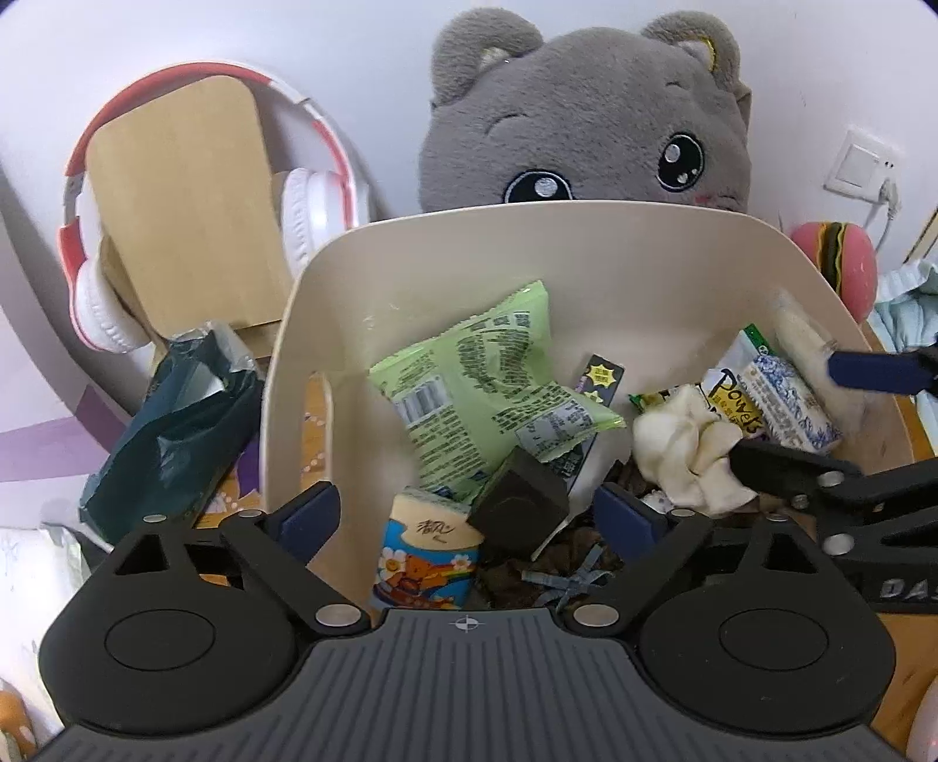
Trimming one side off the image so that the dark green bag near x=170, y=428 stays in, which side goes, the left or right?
right
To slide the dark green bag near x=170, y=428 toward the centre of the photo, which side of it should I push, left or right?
left
